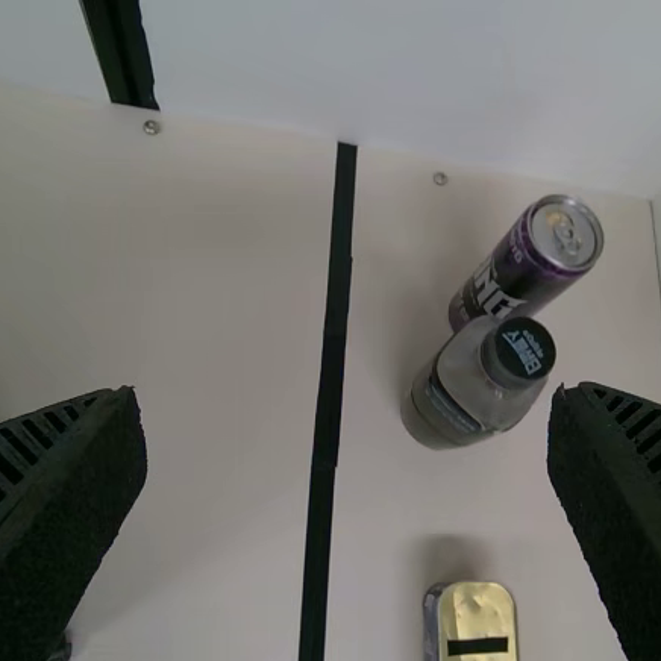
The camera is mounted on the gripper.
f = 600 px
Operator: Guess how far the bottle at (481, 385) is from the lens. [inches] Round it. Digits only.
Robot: 14
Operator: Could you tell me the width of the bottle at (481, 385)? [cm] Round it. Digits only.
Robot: 6
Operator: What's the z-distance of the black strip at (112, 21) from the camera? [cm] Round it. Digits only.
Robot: 42
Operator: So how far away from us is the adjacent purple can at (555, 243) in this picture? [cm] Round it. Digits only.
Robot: 38
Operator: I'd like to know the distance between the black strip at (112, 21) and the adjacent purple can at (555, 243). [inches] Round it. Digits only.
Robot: 14
